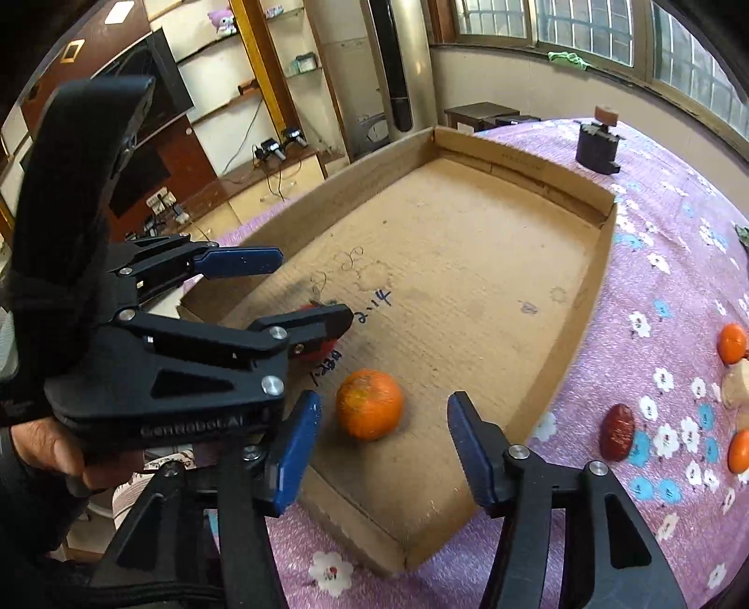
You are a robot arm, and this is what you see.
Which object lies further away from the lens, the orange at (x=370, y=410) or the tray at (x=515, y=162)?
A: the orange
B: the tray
B

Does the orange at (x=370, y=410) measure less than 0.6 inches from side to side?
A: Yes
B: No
B

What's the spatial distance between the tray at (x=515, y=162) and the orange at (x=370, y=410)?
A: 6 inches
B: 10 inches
B

